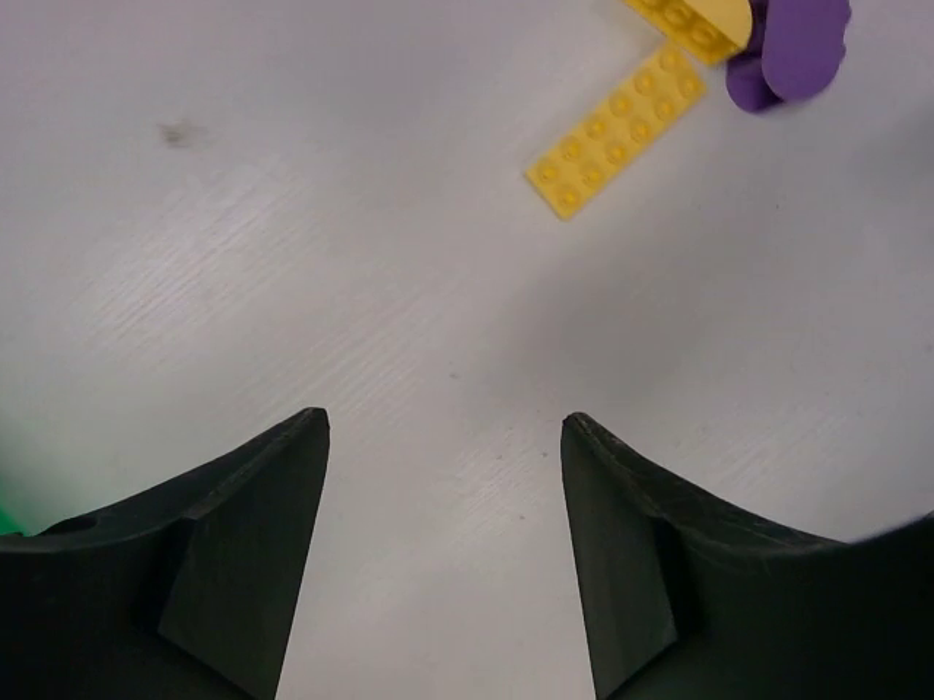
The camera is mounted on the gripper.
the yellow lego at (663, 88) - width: 3.1 centimetres.
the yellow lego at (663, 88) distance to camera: 28.1 centimetres.
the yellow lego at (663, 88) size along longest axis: 9.7 centimetres.
